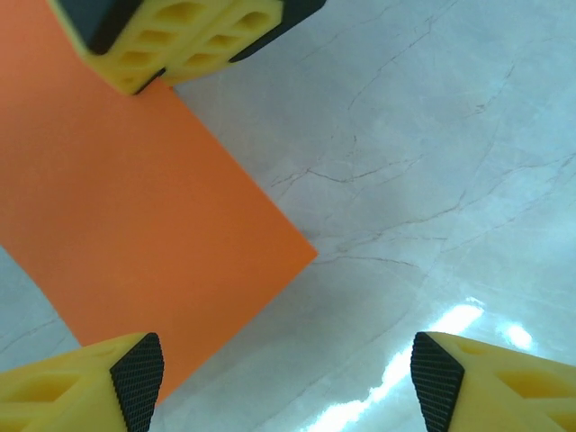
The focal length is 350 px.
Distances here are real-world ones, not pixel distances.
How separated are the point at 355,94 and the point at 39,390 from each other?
0.141 meters

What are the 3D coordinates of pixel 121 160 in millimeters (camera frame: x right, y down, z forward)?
(-58, -20, 126)

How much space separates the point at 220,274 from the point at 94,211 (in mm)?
54

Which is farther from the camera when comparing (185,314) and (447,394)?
(185,314)

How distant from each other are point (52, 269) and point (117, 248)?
0.101 ft

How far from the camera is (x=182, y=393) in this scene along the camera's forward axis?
0.443 feet

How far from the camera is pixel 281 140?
0.146 meters

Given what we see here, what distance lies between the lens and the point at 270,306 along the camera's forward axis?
0.456 ft

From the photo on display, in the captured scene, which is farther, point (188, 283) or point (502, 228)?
point (502, 228)

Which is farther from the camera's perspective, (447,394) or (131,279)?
(131,279)

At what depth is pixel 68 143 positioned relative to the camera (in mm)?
132

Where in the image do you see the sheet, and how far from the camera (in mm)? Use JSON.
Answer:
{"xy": [127, 217], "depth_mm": 126}

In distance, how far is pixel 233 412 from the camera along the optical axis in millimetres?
135

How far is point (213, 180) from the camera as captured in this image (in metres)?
0.117

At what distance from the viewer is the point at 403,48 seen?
0.495ft

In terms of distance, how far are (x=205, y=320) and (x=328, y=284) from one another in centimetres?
4.9

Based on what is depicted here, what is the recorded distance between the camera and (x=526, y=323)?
14.0 cm

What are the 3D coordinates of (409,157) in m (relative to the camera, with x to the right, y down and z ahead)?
(0.052, -0.025, 0.146)
